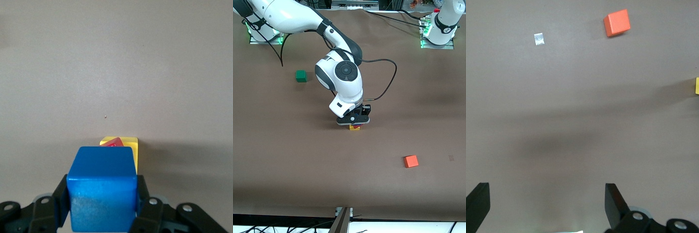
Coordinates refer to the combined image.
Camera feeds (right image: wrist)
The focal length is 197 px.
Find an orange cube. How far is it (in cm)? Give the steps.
Position in the image: (617, 22)
Edge pixels: (605, 26), (629, 19)
Apparent span = sqrt((629 - 605)**2 + (26 - 19)**2) = 25 px
Physical span ~ 6.2 cm
Depth = focal length * physical span / apparent span = 197 * 6.2 / 25 = 48.9 cm
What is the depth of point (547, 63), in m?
0.556
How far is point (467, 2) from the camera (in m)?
0.515
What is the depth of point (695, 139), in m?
0.620
